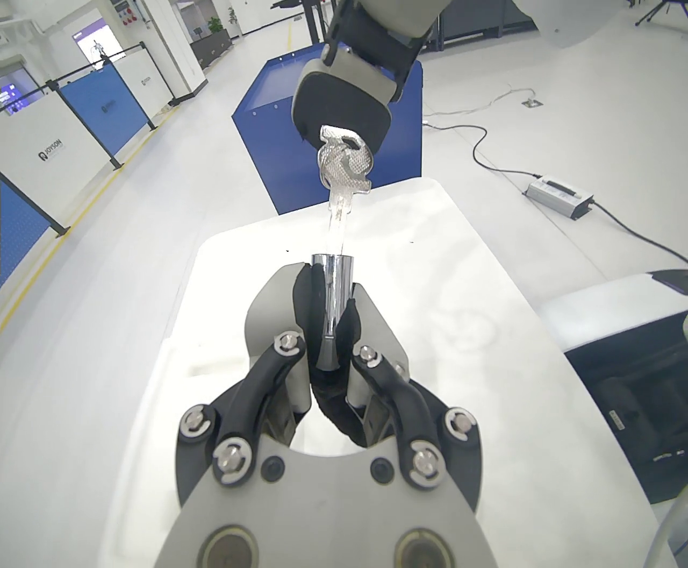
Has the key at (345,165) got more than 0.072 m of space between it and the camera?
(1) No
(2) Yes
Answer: 2
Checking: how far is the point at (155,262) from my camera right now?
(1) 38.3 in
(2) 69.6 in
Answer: 2
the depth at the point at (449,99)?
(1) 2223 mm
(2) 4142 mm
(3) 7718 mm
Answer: 1
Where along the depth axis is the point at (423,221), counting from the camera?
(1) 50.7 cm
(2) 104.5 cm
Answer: 1
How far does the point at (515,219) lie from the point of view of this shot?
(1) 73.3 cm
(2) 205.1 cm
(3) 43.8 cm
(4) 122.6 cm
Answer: 4
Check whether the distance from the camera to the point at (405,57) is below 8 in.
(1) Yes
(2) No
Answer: 1
